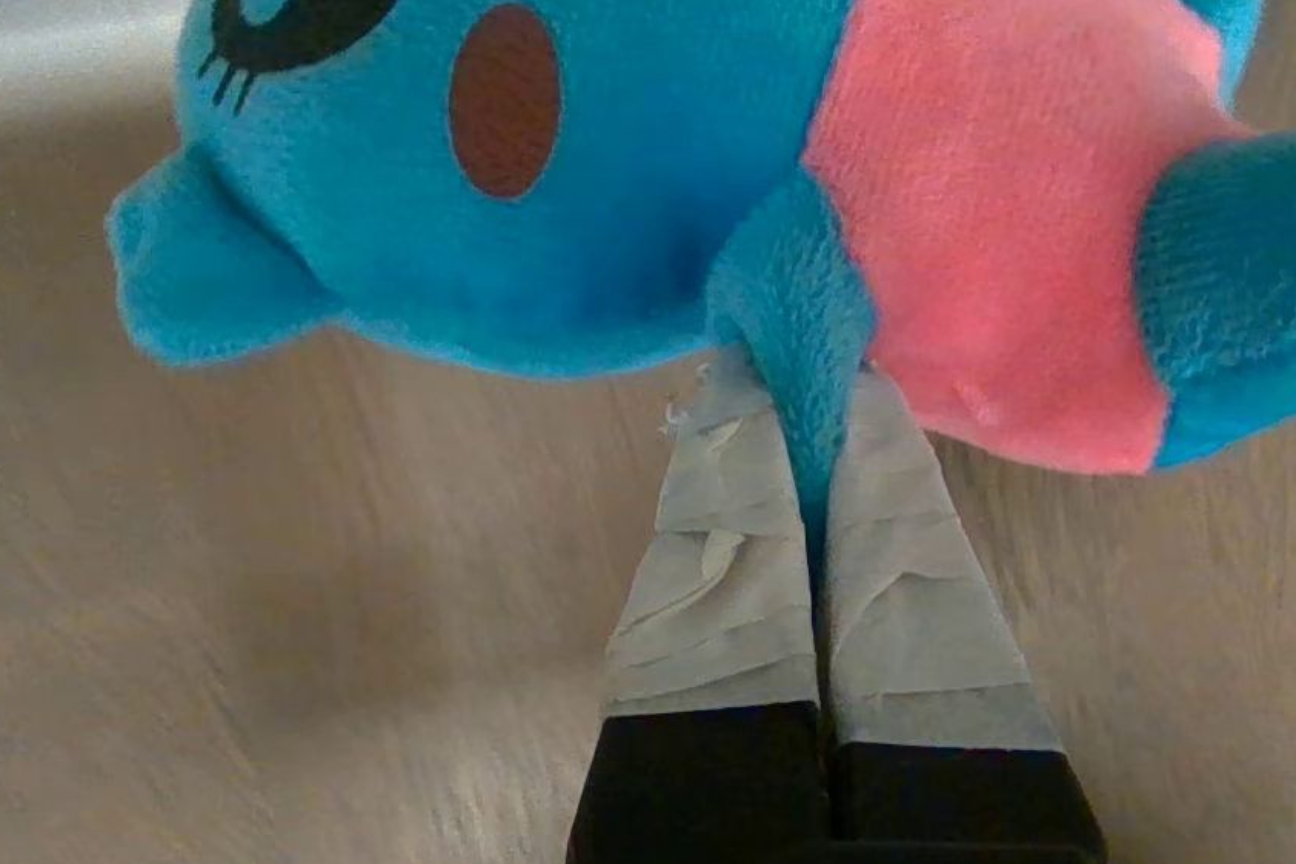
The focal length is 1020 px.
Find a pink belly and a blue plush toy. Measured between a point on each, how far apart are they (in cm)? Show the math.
Pink belly: at (1024, 76), depth: about 11.5 cm
Blue plush toy: at (635, 106), depth: about 11.5 cm
Offset in the image plane: about 4.4 cm
Depth offset = 11.5 - 11.5 = 0.0 cm
Total distance = sqrt(offset in the image plane^2 + depth offset^2) = sqrt(4.4^2 + 0.0^2) = 4.4 cm
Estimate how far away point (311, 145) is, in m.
0.119
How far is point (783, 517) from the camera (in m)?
0.099
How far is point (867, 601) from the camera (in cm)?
9.3
